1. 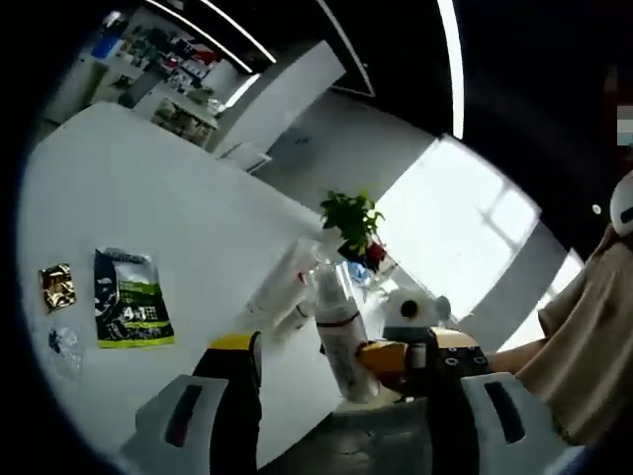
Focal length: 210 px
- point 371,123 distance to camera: 2.8 metres
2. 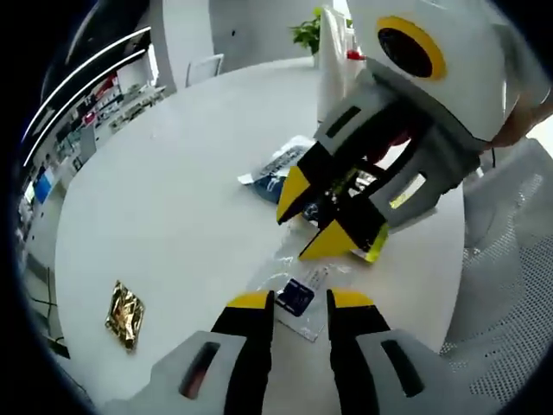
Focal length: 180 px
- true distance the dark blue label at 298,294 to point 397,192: 0.1 metres
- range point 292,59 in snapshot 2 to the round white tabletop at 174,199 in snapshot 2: 1.5 metres
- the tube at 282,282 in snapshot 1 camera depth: 0.3 metres
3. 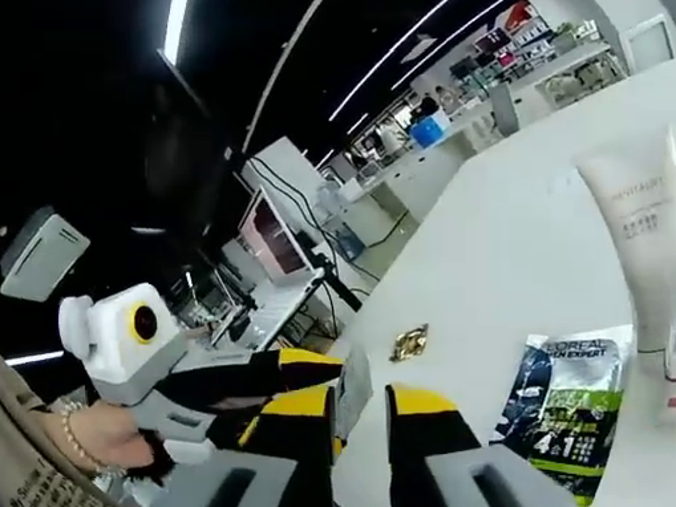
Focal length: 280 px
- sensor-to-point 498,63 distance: 3.2 metres
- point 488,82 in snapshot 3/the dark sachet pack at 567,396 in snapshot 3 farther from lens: point 488,82 in snapshot 3
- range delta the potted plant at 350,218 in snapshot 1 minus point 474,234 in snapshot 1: -1.0 metres
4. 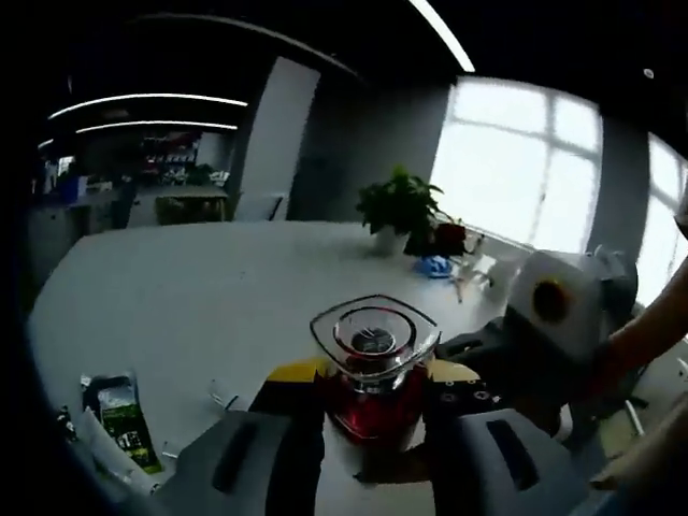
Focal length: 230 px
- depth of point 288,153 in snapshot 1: 3.2 metres
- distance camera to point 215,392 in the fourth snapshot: 0.2 metres
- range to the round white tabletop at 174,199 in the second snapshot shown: 0.2 metres
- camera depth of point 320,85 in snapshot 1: 2.4 metres
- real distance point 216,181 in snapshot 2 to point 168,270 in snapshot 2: 0.1 metres
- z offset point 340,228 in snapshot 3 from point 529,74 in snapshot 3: 2.1 metres
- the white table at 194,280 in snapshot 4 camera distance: 0.4 metres
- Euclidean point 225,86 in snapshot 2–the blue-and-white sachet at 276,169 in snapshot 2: 0.6 metres
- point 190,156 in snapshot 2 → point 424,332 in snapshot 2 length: 0.4 metres
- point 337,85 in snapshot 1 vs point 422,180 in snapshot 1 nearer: point 422,180 in snapshot 1
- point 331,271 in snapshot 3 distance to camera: 0.7 metres
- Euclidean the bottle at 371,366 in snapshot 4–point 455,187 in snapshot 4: 2.4 metres
